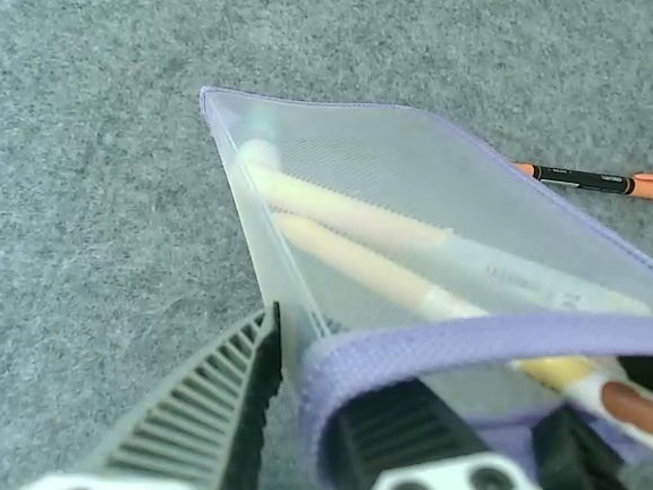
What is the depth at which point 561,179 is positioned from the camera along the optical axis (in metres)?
0.32

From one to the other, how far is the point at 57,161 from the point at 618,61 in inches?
13.84

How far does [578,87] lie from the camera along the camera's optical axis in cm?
33.5

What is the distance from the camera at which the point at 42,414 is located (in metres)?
0.24

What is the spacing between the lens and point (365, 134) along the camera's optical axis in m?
0.26

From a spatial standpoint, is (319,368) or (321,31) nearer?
(319,368)

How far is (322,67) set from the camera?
28.7cm

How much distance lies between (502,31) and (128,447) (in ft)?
1.06

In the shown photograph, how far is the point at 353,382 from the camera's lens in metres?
0.09

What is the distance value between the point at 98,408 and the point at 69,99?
0.15 metres

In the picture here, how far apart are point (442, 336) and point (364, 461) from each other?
0.093 ft

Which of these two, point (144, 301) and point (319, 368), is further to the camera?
point (144, 301)

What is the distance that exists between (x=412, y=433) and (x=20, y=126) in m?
0.24

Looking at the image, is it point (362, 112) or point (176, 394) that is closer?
point (176, 394)

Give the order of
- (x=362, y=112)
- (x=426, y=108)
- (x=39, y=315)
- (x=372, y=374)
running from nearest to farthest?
(x=372, y=374) → (x=39, y=315) → (x=362, y=112) → (x=426, y=108)

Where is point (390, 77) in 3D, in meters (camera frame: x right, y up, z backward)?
(0.037, 0.098, -0.299)

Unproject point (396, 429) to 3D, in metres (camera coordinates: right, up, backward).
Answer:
(0.012, -0.032, -0.089)

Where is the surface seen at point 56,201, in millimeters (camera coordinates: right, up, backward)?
(-129, 21, -246)

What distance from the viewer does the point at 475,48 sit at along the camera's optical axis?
12.44 inches

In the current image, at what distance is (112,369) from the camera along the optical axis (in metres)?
0.25

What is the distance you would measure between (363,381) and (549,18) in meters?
0.33

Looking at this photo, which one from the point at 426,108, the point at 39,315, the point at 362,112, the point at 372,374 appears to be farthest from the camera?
the point at 426,108

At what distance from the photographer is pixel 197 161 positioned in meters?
0.27
